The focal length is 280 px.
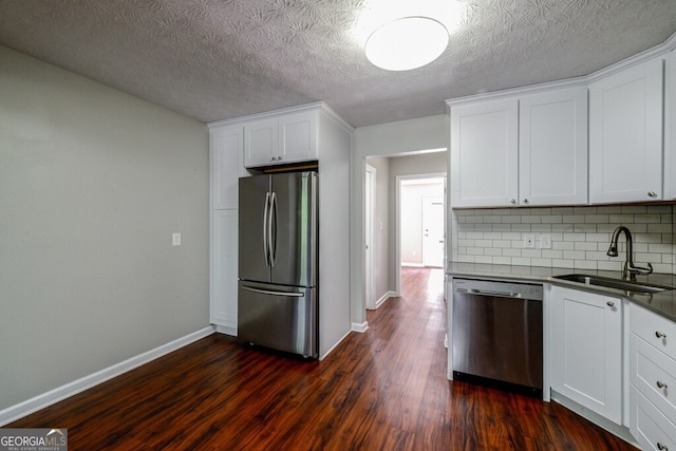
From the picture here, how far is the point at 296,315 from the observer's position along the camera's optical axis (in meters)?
2.63

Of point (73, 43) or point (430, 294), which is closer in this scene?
point (73, 43)

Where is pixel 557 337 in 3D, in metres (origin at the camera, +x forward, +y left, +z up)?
(1.96, -1.53, -0.78)

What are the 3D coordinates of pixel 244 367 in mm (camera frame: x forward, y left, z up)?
(2545, 850, -1287)

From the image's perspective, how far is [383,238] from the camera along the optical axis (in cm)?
469

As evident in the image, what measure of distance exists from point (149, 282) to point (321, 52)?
252cm

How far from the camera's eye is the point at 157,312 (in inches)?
107

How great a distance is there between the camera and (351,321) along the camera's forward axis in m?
3.37

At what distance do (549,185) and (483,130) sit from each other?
2.27 feet

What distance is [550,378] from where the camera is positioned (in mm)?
2006

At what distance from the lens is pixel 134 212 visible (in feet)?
8.35

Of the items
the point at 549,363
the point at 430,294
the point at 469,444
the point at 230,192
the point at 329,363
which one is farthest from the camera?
the point at 430,294

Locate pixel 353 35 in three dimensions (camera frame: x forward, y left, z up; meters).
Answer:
(1.68, -0.09, 1.14)

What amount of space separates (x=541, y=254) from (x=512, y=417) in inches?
53.5

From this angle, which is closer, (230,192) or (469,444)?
(469,444)

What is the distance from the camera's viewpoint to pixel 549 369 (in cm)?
200

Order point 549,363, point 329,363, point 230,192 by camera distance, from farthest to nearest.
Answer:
point 230,192 → point 329,363 → point 549,363

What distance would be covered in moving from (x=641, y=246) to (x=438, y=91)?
1.98 meters

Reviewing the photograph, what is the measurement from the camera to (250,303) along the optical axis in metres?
2.86

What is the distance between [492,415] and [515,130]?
7.07ft

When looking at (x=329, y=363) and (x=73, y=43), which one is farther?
(x=329, y=363)

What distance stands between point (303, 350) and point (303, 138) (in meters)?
2.00

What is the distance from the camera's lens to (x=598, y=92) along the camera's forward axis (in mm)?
2068
